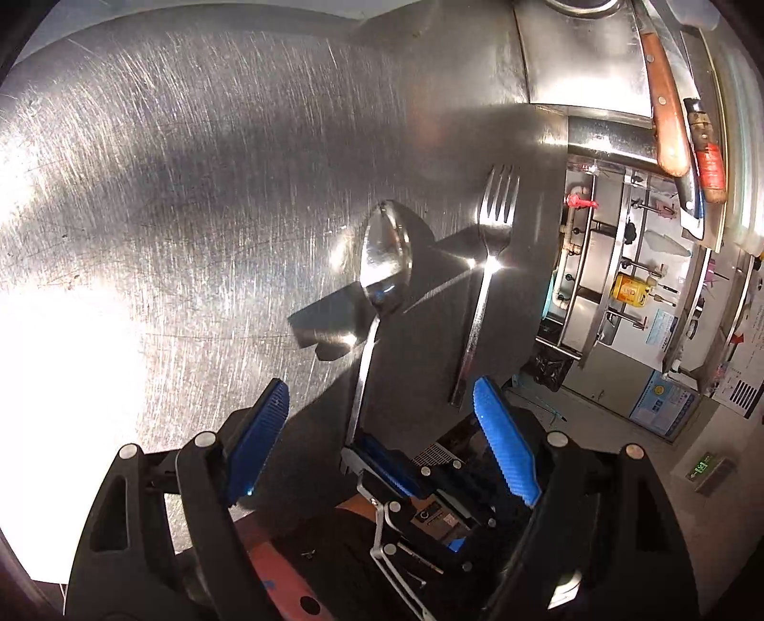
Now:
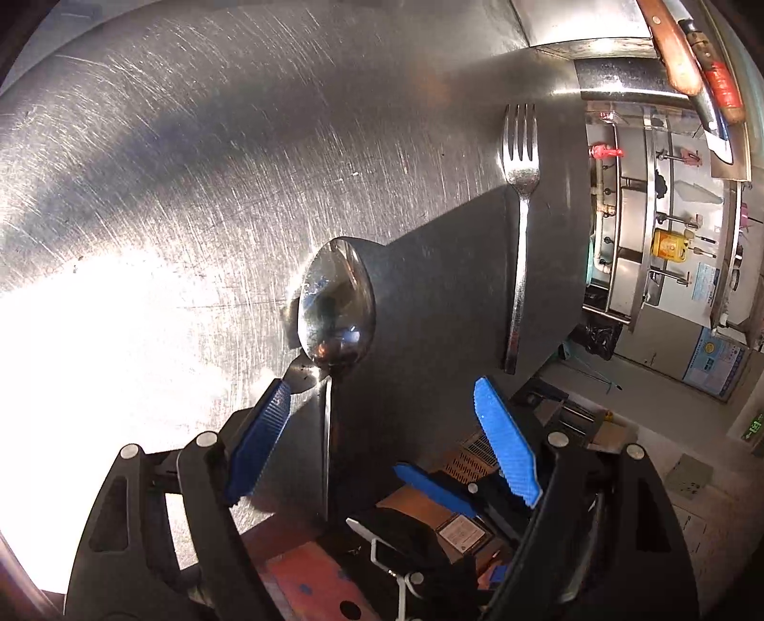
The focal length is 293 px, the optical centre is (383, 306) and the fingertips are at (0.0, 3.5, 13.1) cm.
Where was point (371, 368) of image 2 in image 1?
[335, 397]
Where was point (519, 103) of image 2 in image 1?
[506, 164]
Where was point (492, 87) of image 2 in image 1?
[484, 139]
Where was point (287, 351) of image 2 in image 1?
[263, 380]
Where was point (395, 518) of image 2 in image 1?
[347, 517]
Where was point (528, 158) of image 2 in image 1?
[503, 218]
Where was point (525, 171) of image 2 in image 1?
[498, 228]
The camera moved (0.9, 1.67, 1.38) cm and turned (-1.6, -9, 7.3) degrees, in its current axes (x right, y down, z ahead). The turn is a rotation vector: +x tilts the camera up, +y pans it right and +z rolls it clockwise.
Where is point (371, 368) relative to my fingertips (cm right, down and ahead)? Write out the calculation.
In image 1: (335, 397)
Lens distortion: too large to triangulate
Estimated depth ≈ 14.2 cm
Right of the camera = (x - centre x) · depth / focal length = (371 - 383) · 14.2 / 293 = -0.6 cm
Down from the camera = (y - centre y) · depth / focal length = (368 - 306) · 14.2 / 293 = 3.0 cm
Offset = (right, down, depth) - fingertips = (-0.6, 3.0, 14.2) - (0.0, 3.5, 13.1) = (-0.6, -0.5, 1.1) cm
Is that point where the fingertips would close? maybe
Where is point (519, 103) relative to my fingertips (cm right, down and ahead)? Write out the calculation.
In image 1: (506, 164)
Lens distortion: too large to triangulate
Estimated depth ≈ 15.0 cm
Right of the camera ≈ 9.4 cm
Down from the camera ≈ -14.0 cm
Offset = (right, down, depth) - fingertips = (9.4, -14.0, 15.0) - (0.0, 3.5, 13.1) = (9.4, -17.5, 1.9) cm
Is that point where the fingertips would close? no
